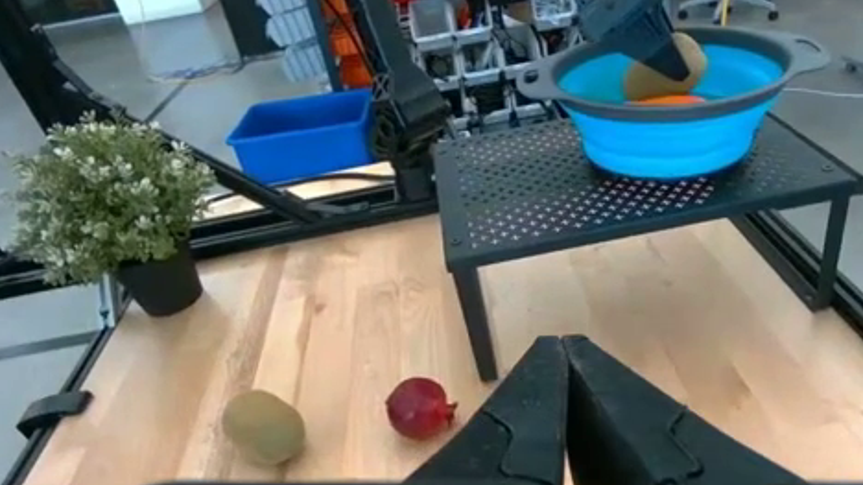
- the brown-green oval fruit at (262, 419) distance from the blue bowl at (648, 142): 36 centimeters
